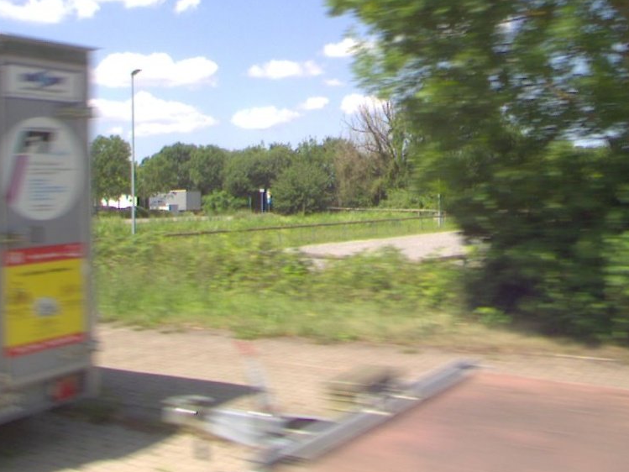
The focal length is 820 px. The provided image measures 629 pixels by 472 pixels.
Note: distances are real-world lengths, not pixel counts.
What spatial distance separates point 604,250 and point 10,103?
5.43 metres

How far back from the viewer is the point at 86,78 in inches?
204

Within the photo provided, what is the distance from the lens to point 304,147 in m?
66.3

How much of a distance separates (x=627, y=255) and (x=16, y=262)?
461 cm

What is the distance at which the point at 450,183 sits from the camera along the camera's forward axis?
9.46 meters

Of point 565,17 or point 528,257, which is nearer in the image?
point 565,17

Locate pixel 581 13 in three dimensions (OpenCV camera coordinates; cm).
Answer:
(209, -168, 635)

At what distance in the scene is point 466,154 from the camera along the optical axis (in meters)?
10.1

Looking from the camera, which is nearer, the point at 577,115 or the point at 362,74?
the point at 577,115

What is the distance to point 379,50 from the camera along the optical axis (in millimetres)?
10773

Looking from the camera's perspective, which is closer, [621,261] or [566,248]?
[621,261]

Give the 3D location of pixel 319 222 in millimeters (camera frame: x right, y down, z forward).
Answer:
(382, -844, 54893)

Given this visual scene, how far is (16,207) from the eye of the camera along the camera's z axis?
189 inches

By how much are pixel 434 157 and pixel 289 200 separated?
5166cm

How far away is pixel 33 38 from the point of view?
15.6 feet

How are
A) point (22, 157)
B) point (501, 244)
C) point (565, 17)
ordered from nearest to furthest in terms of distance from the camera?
point (22, 157) < point (565, 17) < point (501, 244)

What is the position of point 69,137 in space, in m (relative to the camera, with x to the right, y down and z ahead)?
(-1.50, -0.59, 5.10)

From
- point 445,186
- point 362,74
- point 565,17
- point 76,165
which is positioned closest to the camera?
point 76,165

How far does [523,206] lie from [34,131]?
5422 millimetres

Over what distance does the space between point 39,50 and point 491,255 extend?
491 cm

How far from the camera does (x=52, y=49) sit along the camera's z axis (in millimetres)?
4940

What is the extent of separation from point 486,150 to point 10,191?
19.6 ft

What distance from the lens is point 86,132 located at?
518 centimetres
